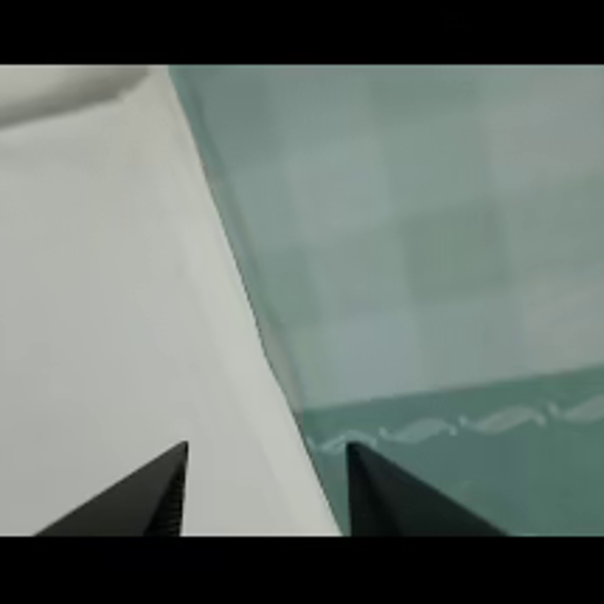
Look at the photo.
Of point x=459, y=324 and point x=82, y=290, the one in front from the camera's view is point x=459, y=324.
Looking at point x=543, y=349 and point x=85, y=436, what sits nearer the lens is point x=543, y=349.
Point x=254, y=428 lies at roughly 0.320m from the camera.
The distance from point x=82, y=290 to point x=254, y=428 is 0.113m.
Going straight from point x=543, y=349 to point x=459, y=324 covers 0.035m.
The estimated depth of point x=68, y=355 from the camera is 0.338m.
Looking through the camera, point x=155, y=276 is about 0.315m away.
